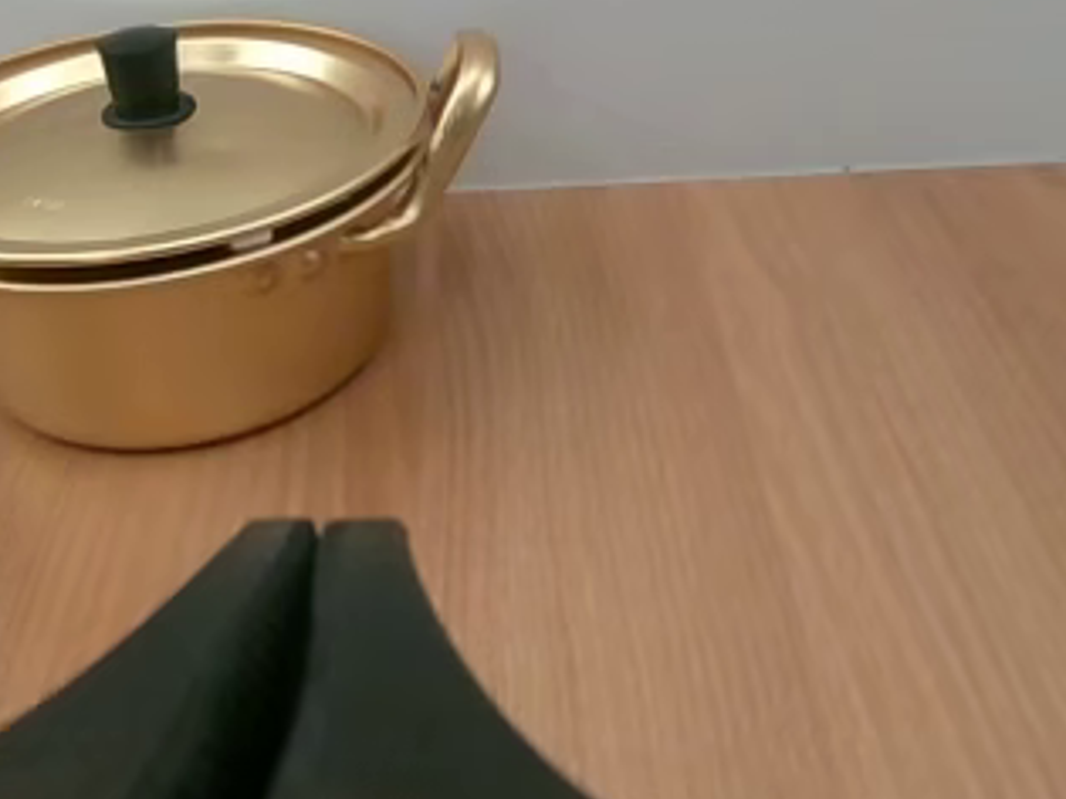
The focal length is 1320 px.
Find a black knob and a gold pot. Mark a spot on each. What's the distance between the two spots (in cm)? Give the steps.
Black knob: at (143, 76), depth ≈ 37.6 cm
Gold pot: at (174, 350), depth ≈ 34.3 cm
Offset across the image ≈ 7.7 cm
Depth offset = 37.6 − 34.3 = 3.3 cm
Distance = √(offset across the image² + depth offset²) = √(7.7² + 3.3²) = 8.4 cm
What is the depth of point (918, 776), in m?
0.265
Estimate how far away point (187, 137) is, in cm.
37.8
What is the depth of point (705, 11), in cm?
46.6
